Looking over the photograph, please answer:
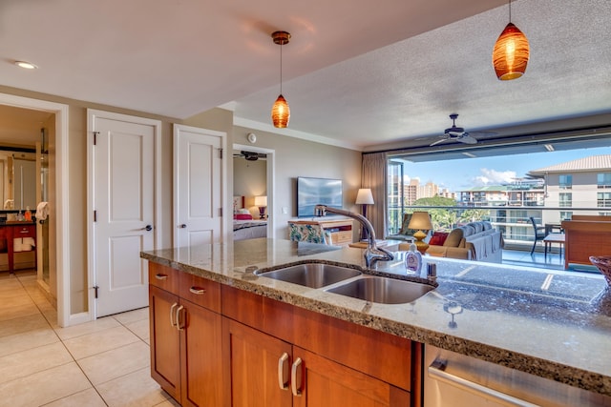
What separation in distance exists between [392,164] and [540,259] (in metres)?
3.48

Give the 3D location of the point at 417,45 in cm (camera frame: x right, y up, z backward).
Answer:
(95, 135, -267)

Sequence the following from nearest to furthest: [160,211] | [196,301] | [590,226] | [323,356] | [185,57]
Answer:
[323,356] → [196,301] → [185,57] → [160,211] → [590,226]

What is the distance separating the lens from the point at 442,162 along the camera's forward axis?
24.2ft

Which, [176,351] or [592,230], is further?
[592,230]

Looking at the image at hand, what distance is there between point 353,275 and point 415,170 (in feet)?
22.0

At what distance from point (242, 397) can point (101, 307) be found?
2.67 metres

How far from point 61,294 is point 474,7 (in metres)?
4.01

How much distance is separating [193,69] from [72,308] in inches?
103

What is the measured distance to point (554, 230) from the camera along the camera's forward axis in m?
6.12

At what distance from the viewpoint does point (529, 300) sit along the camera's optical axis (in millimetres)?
1003

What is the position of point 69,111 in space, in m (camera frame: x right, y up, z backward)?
(-2.31, 0.90, -3.07)

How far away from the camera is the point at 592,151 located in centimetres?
558

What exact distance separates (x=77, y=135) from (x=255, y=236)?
308 centimetres

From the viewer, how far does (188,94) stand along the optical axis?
294 cm

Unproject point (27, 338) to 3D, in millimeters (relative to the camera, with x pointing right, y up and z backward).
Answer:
(-2469, -1203, -2791)

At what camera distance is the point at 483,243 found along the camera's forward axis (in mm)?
4133

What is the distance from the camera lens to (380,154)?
742cm

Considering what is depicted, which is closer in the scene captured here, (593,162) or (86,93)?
(86,93)

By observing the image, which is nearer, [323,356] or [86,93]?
[323,356]

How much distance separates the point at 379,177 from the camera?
24.3 feet

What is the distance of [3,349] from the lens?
2.60 metres

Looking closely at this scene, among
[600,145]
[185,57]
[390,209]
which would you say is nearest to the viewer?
[185,57]
